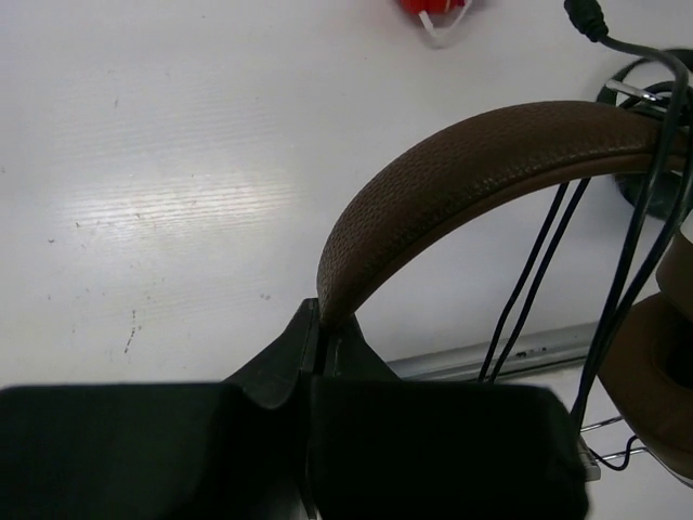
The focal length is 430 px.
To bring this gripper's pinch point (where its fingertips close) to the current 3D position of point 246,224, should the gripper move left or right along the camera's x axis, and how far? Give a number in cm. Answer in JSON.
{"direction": "left", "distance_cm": 8.5}

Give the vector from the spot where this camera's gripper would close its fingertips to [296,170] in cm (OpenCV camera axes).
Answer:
(-4.0, -10.2, 24.1)

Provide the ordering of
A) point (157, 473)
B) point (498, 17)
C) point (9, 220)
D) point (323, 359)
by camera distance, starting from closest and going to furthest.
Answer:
point (157, 473)
point (323, 359)
point (9, 220)
point (498, 17)

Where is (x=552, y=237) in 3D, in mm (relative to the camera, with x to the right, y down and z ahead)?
(209, -27, 429)

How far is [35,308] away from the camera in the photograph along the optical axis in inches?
14.49

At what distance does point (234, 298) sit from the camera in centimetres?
39.3

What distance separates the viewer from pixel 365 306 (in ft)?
1.354

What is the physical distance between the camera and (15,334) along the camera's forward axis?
14.48 inches

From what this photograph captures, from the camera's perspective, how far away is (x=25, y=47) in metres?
0.348

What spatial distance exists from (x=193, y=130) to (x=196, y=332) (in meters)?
0.181

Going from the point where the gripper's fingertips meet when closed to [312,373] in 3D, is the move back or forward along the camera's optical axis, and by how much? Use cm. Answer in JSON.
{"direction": "back", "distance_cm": 6.4}

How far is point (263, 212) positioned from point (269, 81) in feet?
0.384

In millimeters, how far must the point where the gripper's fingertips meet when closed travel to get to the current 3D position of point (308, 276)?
254

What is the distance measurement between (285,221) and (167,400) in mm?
366

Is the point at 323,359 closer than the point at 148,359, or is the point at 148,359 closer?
the point at 323,359

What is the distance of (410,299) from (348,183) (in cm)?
12.8

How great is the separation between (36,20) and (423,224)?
1.366ft

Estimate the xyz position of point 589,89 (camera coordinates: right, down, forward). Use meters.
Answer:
(0.246, -0.176, 0.425)

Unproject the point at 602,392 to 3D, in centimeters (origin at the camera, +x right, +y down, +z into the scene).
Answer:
(27.5, 13.8, 45.1)

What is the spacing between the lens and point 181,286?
0.385 m

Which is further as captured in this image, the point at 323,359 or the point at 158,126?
the point at 158,126

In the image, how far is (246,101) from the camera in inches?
14.89

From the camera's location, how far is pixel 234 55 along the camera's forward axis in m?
0.373

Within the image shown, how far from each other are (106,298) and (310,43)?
0.292 meters

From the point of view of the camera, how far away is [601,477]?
462mm

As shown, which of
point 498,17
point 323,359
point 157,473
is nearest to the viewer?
point 157,473
